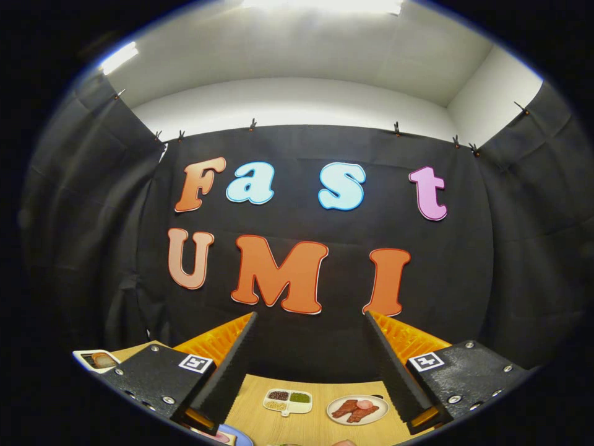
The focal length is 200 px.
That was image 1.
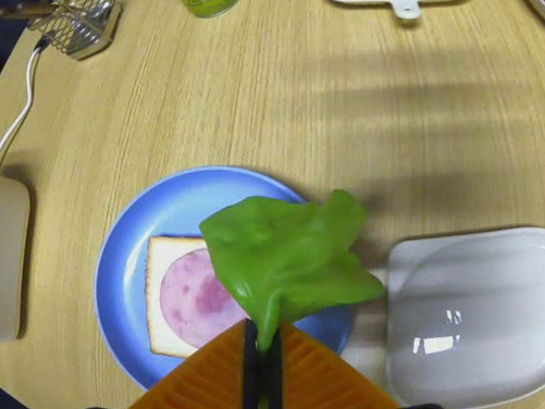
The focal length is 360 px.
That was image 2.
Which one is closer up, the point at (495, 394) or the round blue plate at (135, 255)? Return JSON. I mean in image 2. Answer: {"value": "point at (495, 394)"}
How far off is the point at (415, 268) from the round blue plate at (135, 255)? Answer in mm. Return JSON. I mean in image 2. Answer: {"value_mm": 213}
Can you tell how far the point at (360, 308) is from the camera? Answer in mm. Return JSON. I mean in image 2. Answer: {"value_mm": 230}
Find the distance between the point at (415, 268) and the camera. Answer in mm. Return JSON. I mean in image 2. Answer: {"value_mm": 216}
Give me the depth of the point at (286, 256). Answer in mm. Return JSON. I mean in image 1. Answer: {"value_mm": 750}
